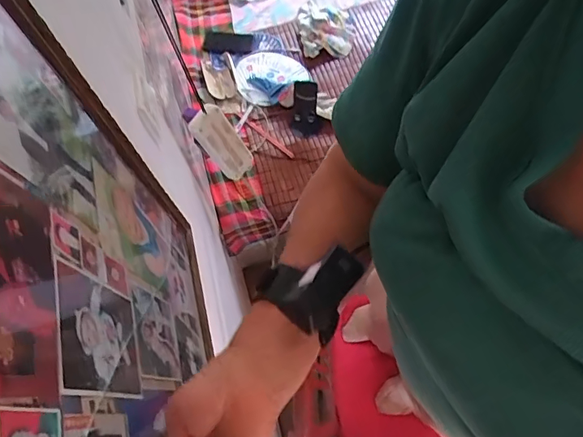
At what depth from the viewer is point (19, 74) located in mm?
314

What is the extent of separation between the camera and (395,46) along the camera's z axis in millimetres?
299

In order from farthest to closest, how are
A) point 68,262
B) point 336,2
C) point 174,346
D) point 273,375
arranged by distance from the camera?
point 336,2, point 174,346, point 273,375, point 68,262

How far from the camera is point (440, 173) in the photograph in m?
0.24

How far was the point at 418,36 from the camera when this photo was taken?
273 millimetres

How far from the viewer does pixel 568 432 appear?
20.8 cm

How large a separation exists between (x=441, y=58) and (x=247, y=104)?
1.09 meters

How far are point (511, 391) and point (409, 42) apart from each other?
206 millimetres

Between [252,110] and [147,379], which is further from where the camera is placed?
[252,110]

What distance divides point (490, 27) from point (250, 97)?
112.5cm

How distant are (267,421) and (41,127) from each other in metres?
0.27

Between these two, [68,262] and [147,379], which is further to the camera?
[147,379]

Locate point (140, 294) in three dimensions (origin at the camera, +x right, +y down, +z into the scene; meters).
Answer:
(-0.143, 0.072, 0.430)

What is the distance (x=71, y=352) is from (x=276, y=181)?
96.5 centimetres

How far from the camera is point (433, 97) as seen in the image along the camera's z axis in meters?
0.25

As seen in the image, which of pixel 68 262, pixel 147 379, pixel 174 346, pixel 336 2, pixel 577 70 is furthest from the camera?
pixel 336 2

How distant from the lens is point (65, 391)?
258 millimetres

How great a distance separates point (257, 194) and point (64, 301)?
3.048ft

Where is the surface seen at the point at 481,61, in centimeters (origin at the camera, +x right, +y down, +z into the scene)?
(9.3, -7.7, 22.2)

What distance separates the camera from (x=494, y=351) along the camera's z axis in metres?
0.24

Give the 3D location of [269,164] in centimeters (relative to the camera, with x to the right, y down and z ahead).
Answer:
(-6.0, -14.6, 122.8)

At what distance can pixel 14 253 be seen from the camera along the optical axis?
0.811ft

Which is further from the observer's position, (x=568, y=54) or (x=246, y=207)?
(x=246, y=207)
